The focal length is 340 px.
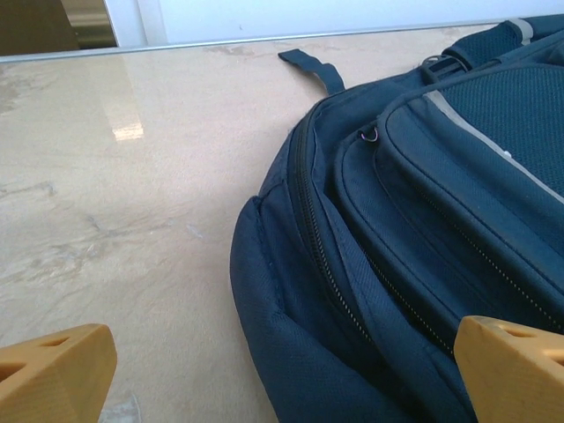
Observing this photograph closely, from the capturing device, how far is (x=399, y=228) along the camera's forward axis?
15.1cm

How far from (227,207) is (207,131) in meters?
0.084

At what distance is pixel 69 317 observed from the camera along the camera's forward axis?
0.558 feet

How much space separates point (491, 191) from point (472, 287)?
47 millimetres

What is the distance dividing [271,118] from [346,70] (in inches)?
4.62

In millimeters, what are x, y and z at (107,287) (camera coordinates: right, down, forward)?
(-91, 42, 182)

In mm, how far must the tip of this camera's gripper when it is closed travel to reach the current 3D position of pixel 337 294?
30

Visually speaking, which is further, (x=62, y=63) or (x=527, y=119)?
(x=62, y=63)

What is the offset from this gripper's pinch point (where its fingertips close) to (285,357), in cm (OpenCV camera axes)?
(0.2, 1.5, 2.0)

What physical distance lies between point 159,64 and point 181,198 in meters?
0.193

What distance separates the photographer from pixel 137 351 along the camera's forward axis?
0.161 metres

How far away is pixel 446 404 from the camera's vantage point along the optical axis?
99 millimetres

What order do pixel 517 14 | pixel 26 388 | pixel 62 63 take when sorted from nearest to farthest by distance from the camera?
pixel 26 388
pixel 62 63
pixel 517 14

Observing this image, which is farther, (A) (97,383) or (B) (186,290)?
(B) (186,290)

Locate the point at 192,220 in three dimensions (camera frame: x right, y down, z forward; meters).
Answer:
(-0.053, 0.007, 0.214)

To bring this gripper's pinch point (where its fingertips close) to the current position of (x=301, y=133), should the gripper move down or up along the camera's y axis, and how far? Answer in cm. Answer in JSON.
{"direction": "up", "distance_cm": 7.2}

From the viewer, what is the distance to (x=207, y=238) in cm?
20.5

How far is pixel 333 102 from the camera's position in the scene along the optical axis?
0.215 m

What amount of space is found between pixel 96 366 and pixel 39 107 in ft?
0.946

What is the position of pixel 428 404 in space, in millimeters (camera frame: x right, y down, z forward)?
(45, 58, 101)

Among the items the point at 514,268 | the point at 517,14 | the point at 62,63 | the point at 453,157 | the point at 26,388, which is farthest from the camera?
the point at 517,14

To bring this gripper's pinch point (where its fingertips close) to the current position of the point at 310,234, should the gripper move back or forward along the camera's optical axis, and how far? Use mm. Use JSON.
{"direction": "forward", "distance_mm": 35}

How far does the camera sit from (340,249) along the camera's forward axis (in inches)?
4.76

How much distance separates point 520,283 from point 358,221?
6.3 centimetres

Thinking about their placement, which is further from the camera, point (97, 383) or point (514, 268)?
point (514, 268)

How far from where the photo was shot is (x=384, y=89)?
23.7 centimetres

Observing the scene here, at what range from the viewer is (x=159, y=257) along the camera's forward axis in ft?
0.640
